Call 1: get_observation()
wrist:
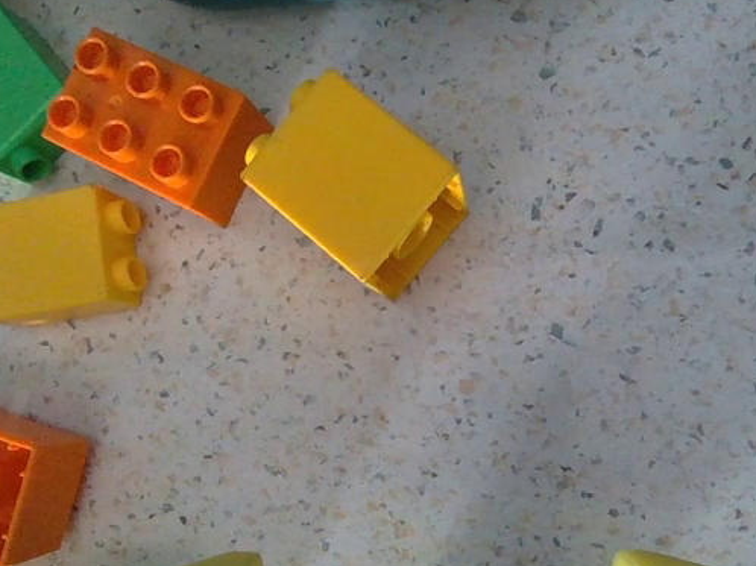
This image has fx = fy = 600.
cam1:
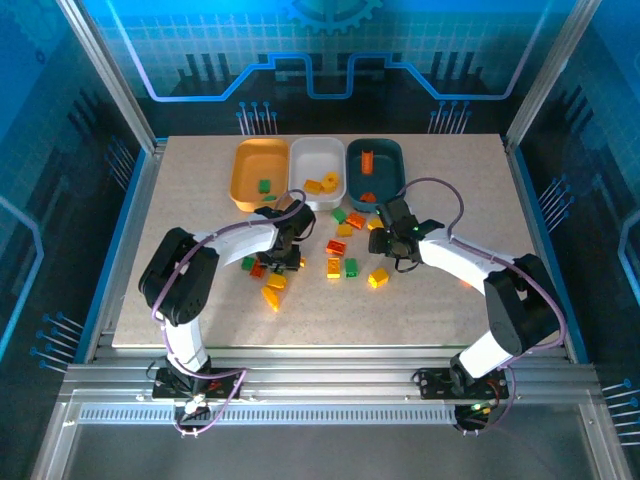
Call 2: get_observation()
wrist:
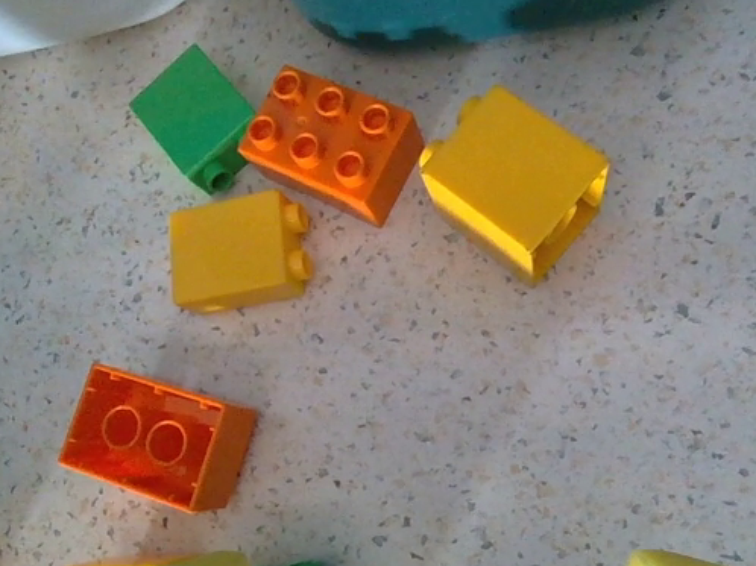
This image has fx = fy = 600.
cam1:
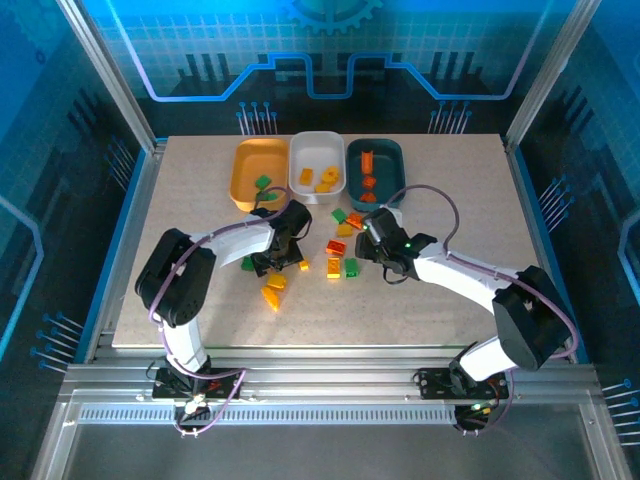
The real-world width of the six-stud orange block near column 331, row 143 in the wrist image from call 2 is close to 0.03 m.
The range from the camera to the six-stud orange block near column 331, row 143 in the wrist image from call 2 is 0.18 m.
